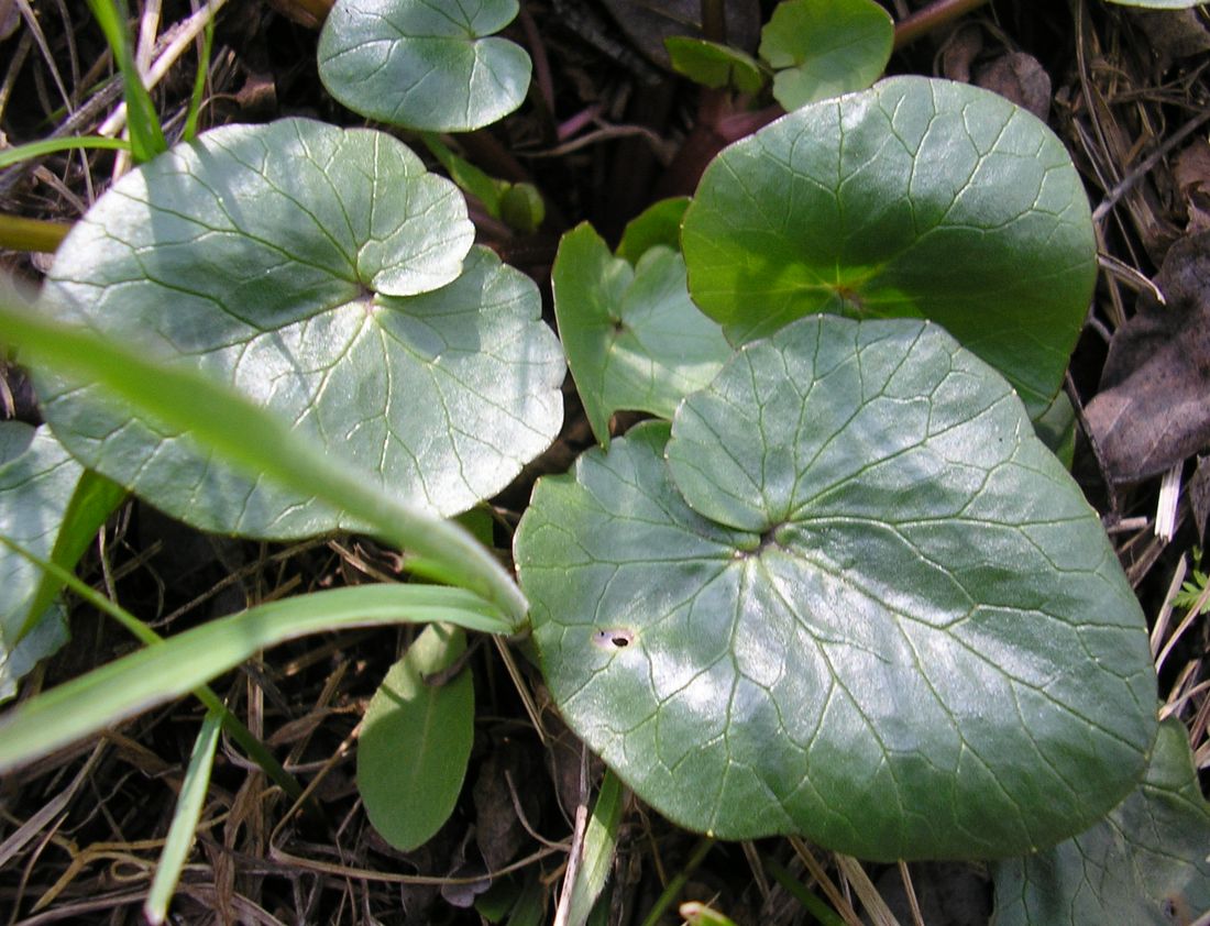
1. Nearer to camera: the fallen leaf located at x=1018, y=81, or the green grass blade located at x=184, y=819?
The green grass blade.
